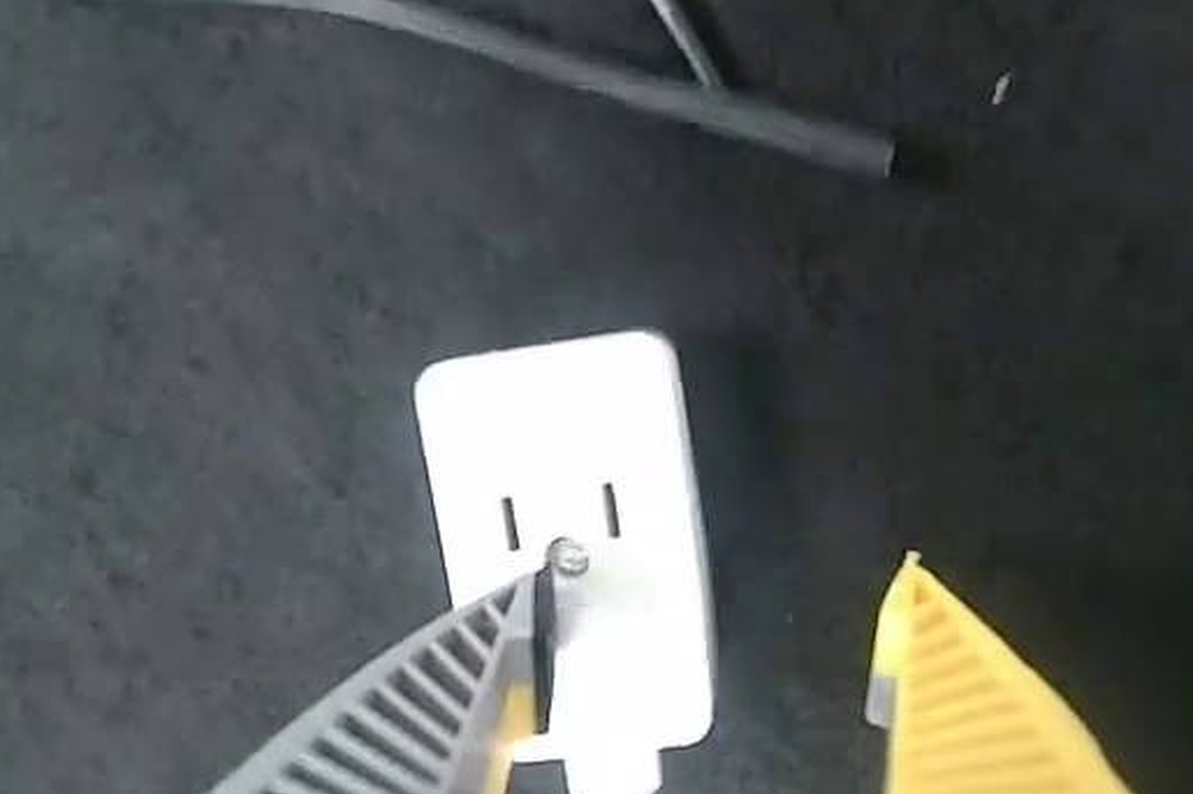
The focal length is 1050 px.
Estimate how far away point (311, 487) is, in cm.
14.7
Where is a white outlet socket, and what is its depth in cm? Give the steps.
Pixel: (557, 443)
Edges: (447, 572), (703, 531)
Size in the image = √((703 - 447)² + (572 - 531)²) = 259 px
Real size ≈ 3.0 cm
Depth = focal length × real size / size in the image = 1050 × 3.0 / 259 = 12.2 cm
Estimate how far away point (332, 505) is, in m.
0.147
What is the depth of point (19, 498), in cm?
15.5
